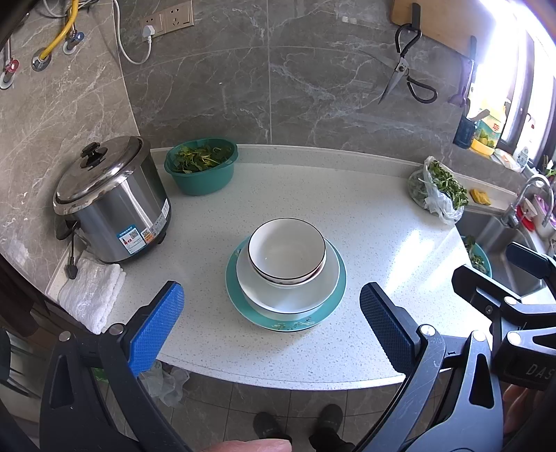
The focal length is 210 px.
Pixel column 196, row 331 and pixel column 347, row 383: which one is nearer to the camera? Return JSON.

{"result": "pixel column 347, row 383"}

Pixel column 165, row 63 or pixel column 110, row 301, farther from camera? Return JSON.

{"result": "pixel column 165, row 63"}

Camera distance of pixel column 220, row 131? I need it in centimetres. Return JSON.

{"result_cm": 53.3}

